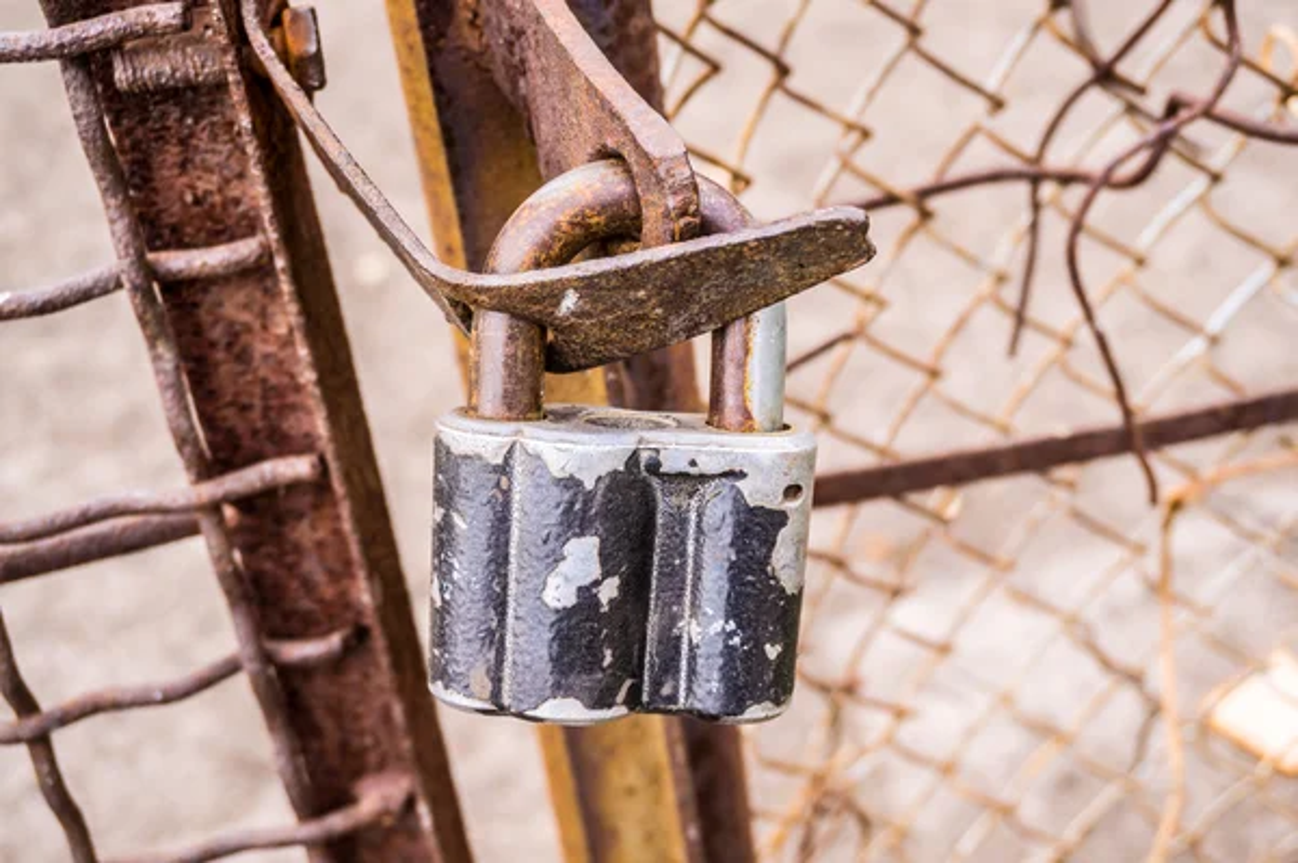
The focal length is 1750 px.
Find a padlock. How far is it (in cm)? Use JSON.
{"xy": [615, 513], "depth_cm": 29.7}
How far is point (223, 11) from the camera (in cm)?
32.3
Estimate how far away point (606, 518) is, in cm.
29.6
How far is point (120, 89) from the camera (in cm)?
33.8
